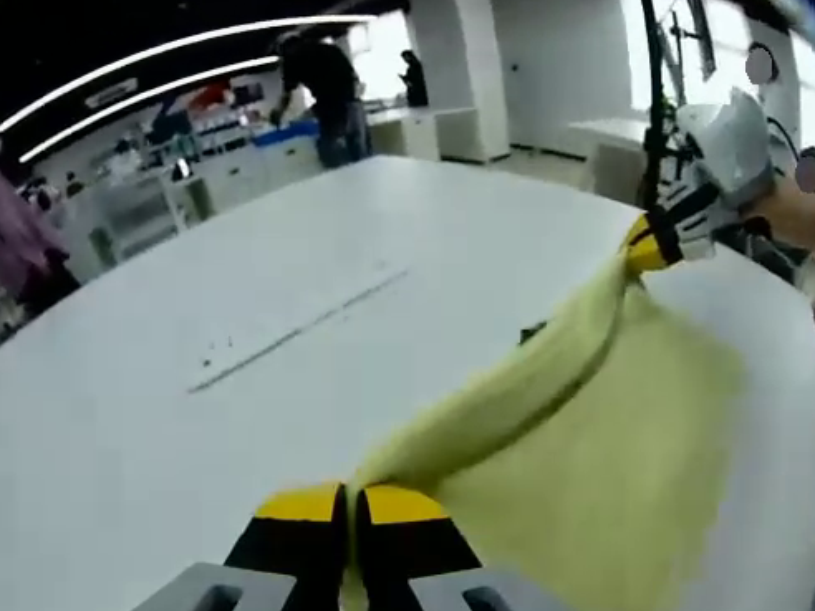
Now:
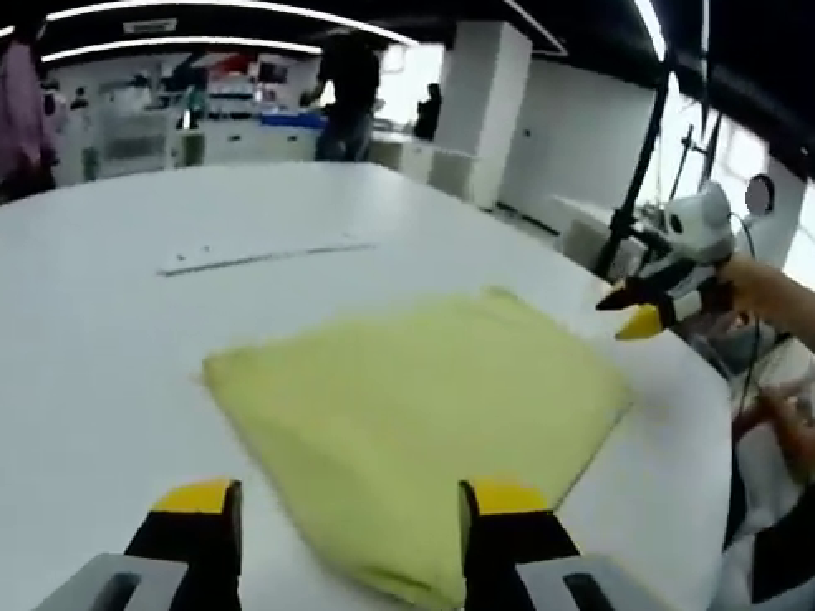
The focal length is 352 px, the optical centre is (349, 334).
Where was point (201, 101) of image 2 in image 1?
[191, 144]
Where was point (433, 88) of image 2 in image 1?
[407, 55]
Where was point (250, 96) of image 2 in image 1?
[237, 123]
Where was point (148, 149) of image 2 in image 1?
[154, 211]
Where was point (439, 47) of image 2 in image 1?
[398, 13]
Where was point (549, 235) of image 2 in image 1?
[576, 165]
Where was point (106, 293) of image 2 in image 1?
[139, 431]
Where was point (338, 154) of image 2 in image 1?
[342, 153]
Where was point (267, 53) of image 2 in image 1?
[236, 77]
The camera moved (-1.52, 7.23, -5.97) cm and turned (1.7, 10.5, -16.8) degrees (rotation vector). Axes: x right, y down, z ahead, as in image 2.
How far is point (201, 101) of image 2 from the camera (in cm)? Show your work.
Same point in image 1: (191, 144)
Lens distortion: too large to triangulate
Depth by eye ≈ 425.3 cm
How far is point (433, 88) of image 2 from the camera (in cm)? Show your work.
Same point in image 1: (407, 55)
Lens distortion: too large to triangulate
Depth by eye ≈ 397.2 cm
